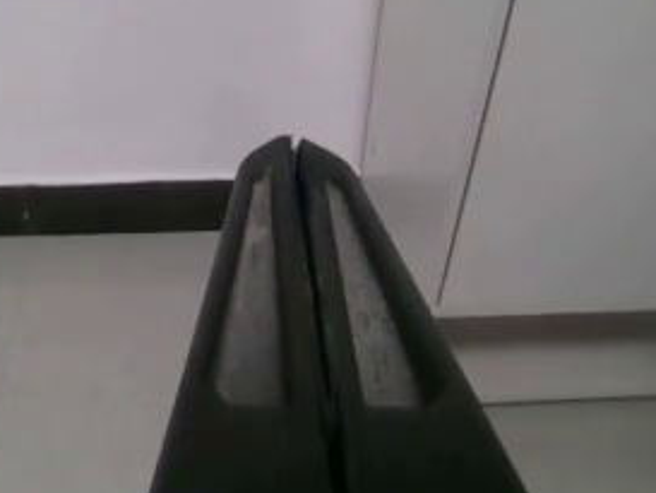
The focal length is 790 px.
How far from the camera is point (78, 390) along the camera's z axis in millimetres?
673

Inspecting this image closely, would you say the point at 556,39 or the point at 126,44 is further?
the point at 126,44

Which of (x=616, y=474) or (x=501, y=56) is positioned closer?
(x=501, y=56)

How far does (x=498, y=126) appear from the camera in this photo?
1.610 ft

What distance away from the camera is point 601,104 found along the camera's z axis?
49.6cm

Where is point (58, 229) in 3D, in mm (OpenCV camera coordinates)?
(-275, -17, 772)

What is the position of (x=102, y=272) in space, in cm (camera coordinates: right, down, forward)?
(-22.4, 2.6, 75.6)

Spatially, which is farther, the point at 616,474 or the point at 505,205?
the point at 616,474

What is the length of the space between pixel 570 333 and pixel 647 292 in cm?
12.1

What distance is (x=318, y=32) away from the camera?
0.692 meters

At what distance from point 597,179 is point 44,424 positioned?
47.4 cm

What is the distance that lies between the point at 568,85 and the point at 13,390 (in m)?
0.508

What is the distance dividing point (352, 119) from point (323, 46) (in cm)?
8.6

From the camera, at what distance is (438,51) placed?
539mm

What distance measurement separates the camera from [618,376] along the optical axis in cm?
75.1

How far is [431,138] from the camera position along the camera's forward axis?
0.556 metres

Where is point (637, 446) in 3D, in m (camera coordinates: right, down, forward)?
(0.262, 0.169, 0.717)

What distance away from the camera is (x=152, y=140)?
0.737m

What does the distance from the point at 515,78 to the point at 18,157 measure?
480 mm

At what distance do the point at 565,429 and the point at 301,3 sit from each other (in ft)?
1.430

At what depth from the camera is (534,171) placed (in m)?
0.525
